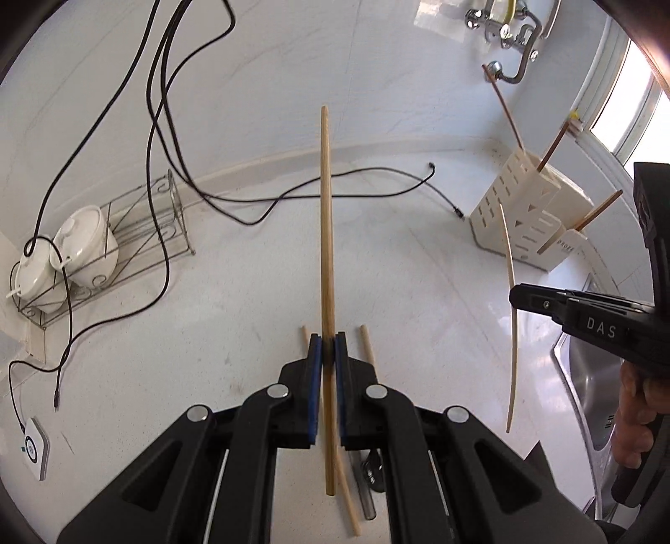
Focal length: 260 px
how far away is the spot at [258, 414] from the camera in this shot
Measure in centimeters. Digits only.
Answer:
6.2
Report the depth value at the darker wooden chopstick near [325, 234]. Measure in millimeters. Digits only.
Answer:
133
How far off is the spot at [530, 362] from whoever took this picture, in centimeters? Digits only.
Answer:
28.1
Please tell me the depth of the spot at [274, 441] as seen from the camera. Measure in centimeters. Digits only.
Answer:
6.0
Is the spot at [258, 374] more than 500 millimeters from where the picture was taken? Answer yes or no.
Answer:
no
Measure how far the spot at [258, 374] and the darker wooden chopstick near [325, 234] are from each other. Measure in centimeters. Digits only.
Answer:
17.7
